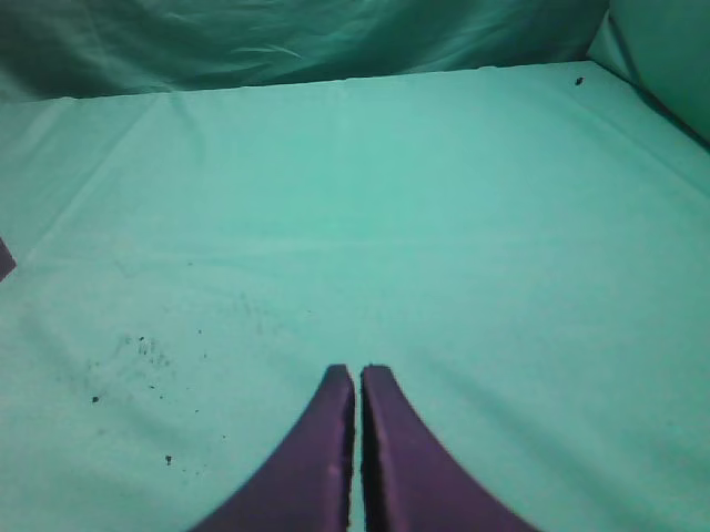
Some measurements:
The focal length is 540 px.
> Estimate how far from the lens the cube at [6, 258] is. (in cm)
40 centimeters.
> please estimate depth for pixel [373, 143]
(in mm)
511 millimeters.
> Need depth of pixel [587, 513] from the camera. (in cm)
22 centimeters.
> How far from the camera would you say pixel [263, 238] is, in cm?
40 centimeters.
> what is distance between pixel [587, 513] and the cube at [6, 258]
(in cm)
40 centimeters.
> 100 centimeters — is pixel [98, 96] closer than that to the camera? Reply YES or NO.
YES.
